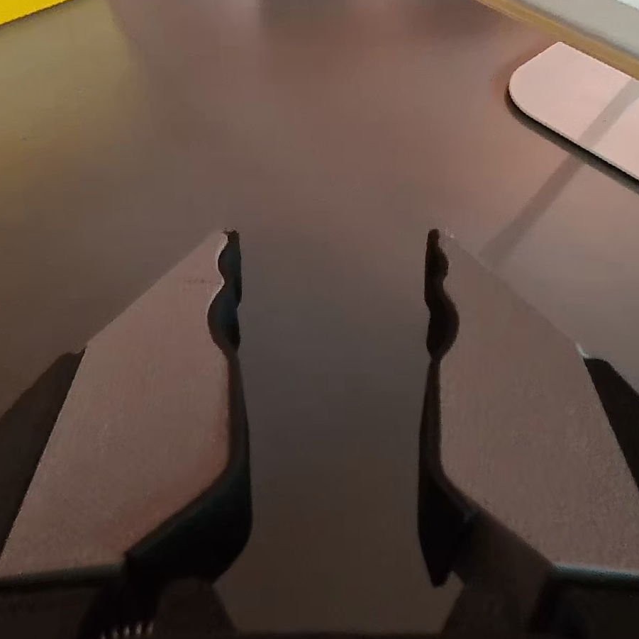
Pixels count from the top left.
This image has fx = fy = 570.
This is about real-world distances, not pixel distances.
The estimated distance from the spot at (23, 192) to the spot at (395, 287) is 17.7 cm.
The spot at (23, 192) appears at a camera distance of 26.5 cm.
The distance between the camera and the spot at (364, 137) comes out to 28.0 cm.
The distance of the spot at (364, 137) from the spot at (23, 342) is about 17.8 cm.
